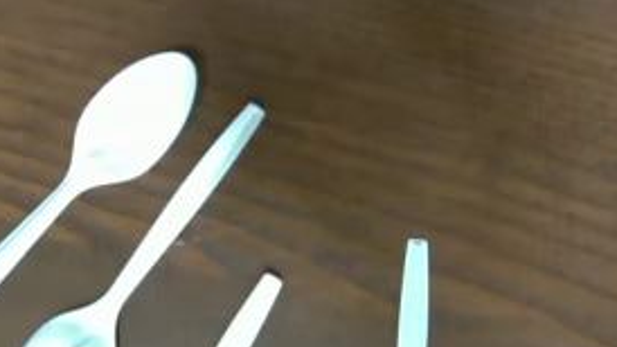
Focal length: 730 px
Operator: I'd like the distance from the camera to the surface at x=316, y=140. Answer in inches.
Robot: Roughly 12.1 in from the viewpoint.
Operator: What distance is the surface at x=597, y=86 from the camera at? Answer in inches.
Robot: I'd say 12.6 in.
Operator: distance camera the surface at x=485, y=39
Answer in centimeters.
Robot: The surface at x=485, y=39 sits about 32.1 cm away.
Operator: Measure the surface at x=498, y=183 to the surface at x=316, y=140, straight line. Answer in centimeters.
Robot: My estimate is 7.7 cm.
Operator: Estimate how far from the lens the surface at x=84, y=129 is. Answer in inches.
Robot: The surface at x=84, y=129 sits about 11.7 in away.
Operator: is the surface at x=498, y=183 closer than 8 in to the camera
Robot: no
